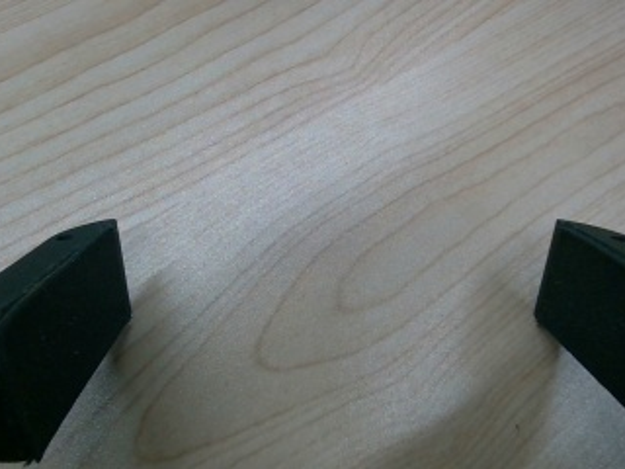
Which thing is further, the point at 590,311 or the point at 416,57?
the point at 416,57

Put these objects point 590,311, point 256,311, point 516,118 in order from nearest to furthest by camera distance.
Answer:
point 590,311 < point 256,311 < point 516,118

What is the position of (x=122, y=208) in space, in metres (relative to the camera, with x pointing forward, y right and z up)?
(0.106, -0.048, 0.007)

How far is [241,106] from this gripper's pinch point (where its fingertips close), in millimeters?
51

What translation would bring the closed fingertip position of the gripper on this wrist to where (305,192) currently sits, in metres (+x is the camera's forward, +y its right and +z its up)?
(-0.005, -0.007, 0.018)

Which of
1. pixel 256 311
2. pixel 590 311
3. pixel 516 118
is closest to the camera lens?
pixel 590 311

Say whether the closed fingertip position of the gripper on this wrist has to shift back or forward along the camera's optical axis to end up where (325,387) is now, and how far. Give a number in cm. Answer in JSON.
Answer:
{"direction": "back", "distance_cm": 2.3}

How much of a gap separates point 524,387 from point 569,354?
0.013 meters

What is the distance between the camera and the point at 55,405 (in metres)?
0.062

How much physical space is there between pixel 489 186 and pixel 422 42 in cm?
5.2

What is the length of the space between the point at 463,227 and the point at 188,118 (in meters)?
0.079

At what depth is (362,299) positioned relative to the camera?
0.098 meters

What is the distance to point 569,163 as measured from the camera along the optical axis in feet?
0.377

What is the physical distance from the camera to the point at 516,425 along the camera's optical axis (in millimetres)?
89

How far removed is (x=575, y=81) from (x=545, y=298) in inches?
3.05

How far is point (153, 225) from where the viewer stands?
10.4 cm

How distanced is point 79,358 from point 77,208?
0.168 feet

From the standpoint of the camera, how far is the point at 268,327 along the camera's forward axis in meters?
0.095

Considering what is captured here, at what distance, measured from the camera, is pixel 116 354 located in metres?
0.092

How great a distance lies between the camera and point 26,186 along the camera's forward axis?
0.350 feet

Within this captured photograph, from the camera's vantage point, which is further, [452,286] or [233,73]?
[233,73]

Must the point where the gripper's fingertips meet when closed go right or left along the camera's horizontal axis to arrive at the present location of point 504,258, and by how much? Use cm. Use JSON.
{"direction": "right", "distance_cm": 4.1}

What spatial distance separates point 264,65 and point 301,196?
0.149 ft

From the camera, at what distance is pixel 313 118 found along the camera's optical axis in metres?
0.118

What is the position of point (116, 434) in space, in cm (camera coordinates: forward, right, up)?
(8.5, -4.0, -4.1)

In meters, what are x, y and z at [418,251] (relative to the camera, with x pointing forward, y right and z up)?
(0.104, 0.026, -0.004)
